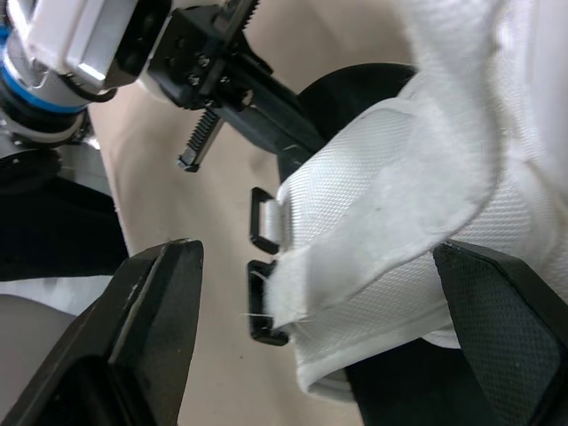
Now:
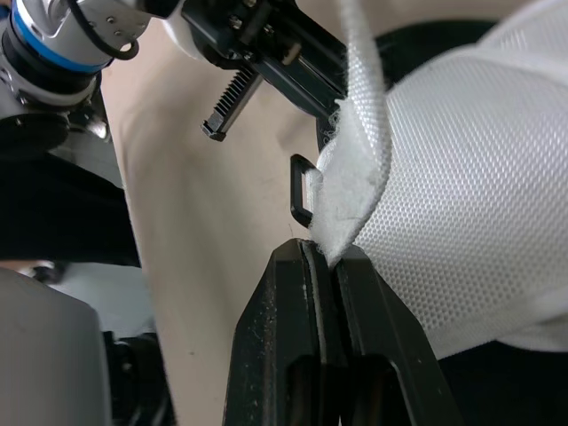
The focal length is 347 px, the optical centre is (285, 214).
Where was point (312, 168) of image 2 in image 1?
[271, 199]
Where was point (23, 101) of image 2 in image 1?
[17, 142]
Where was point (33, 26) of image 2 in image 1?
[20, 79]
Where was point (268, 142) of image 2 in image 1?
[242, 167]
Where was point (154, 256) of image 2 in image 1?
hidden
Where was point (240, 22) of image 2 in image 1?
[197, 79]
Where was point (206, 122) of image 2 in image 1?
[181, 157]
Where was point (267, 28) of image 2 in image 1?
[223, 79]
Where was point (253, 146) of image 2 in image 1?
[229, 171]
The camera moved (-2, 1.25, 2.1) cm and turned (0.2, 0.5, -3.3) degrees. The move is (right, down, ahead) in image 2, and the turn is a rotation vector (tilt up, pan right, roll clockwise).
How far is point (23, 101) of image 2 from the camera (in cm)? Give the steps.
Same point in image 1: (17, 142)
Lens distortion: small
Without the rotation = (17, 142) rotated by (-0.2, -0.5, 3.3) degrees = (17, 127)
Disparity in y = 127 - 101 = 26 px
Pixels from centre = 127 - 214 = -87 px
Depth = (focal length * move down - pixels from centre * move ahead) / disparity = (347 * 1.25 - (-87) * 2.1) / 26 = (433.75 - (-182.7)) / 26 = 616.45 / 26 = 23.7 cm
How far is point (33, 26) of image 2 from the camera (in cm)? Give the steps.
Same point in image 1: (20, 79)
Lens distortion: small
Without the rotation = (20, 79) rotated by (-0.2, -0.5, 3.3) degrees = (24, 64)
Disparity in y = 64 - 26 = 38 px
Pixels from centre = 64 - 214 = -150 px
Depth = (focal length * move down - pixels from centre * move ahead) / disparity = (347 * 1.25 - (-150) * 2.1) / 38 = (433.75 - (-315)) / 38 = 748.75 / 38 = 19.7 cm
